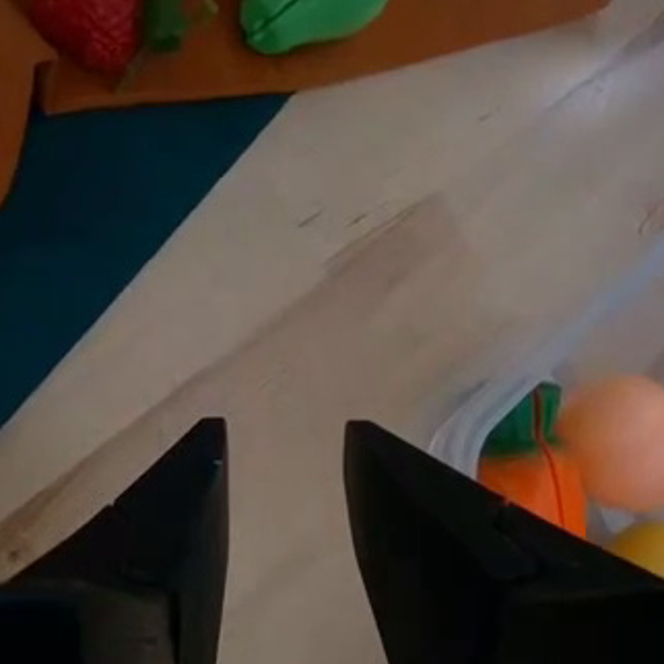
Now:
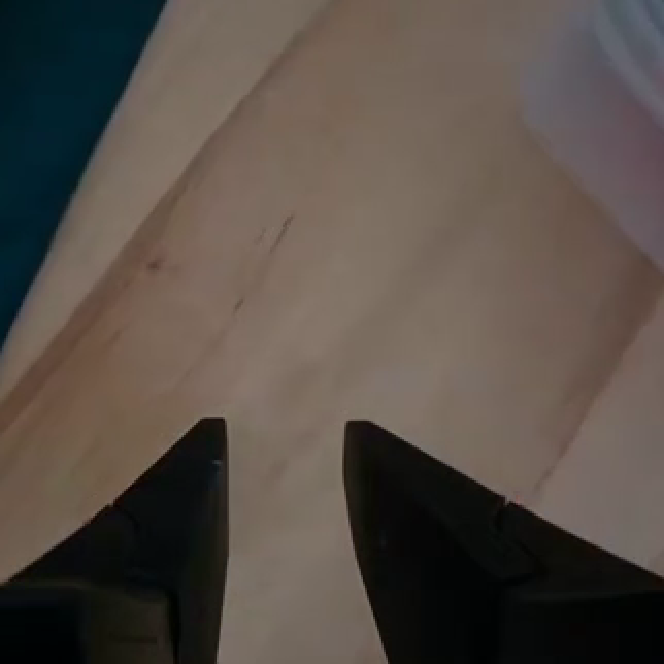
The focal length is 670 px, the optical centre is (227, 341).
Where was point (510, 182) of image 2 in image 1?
[339, 533]
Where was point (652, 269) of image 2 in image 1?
hidden
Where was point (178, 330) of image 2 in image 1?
hidden
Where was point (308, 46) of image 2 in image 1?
[207, 381]
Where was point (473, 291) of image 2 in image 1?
[287, 626]
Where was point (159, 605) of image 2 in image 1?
on the gripper
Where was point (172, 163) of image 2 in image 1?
[60, 459]
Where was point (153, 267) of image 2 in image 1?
[13, 553]
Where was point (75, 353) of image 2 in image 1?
out of view
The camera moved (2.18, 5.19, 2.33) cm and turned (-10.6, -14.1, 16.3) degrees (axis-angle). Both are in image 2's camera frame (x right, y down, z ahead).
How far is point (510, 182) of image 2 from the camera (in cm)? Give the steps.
Same point in image 1: (339, 533)
Lens distortion: small
With the camera's turn undone = (339, 533) rotated by (10.6, 14.1, -16.3) degrees = (547, 351)
Disparity in y = 351 - 182 = 169 px
Pixels from centre = 351 - 341 = 10 px
Depth = (focal length · move down - pixels from centre · move ahead) / disparity = (670 · 5.19 - 10 · 2.33) / 169 = (3477.3 - 23.3) / 169 = 3454 / 169 = 20.4 cm
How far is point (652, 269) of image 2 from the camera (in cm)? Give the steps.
Same point in image 1: hidden, so can't triangulate
Estimated depth ≈ 20.9 cm
